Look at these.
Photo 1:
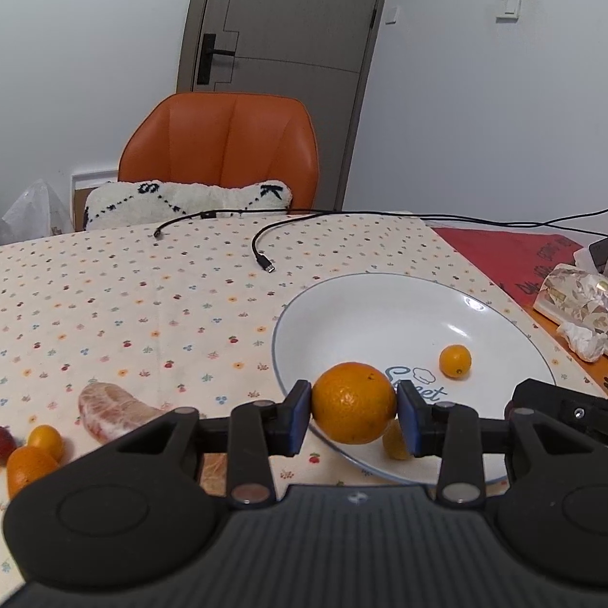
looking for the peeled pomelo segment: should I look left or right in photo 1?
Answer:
left
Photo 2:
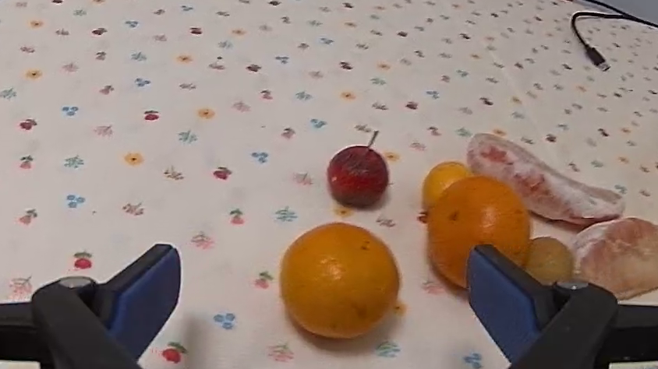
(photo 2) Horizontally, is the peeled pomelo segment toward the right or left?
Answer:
right
